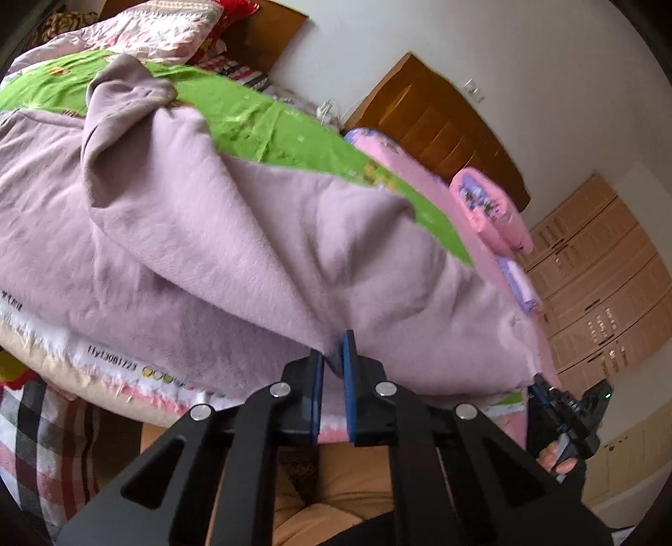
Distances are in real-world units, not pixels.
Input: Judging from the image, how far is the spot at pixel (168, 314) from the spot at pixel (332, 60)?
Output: ~1.69 m
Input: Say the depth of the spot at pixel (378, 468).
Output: ~0.29 m
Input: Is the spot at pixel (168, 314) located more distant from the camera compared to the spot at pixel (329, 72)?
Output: no
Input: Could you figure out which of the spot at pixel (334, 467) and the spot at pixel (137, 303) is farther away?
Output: the spot at pixel (334, 467)
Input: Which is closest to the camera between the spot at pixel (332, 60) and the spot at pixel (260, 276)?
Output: the spot at pixel (260, 276)
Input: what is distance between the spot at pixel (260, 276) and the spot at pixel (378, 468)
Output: ~0.32 m
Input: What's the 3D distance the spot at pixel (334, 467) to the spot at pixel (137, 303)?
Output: ~0.33 m
